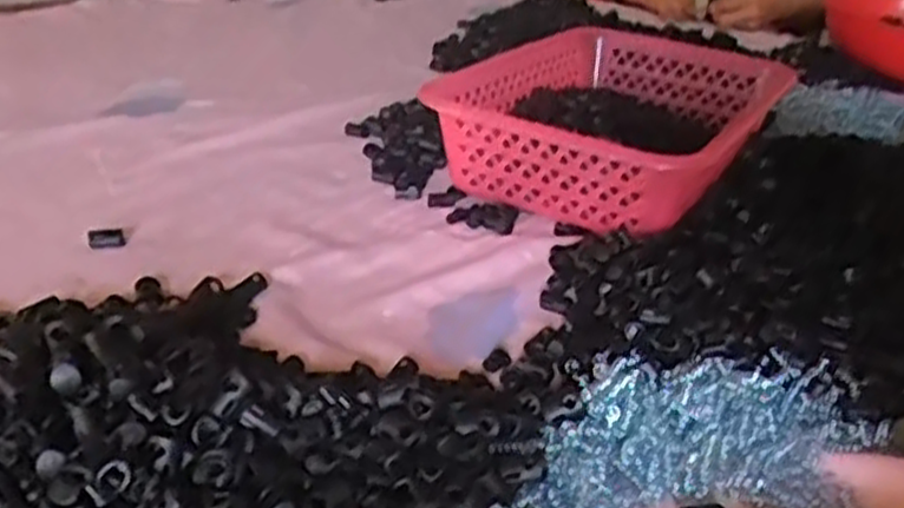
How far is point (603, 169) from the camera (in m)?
0.684
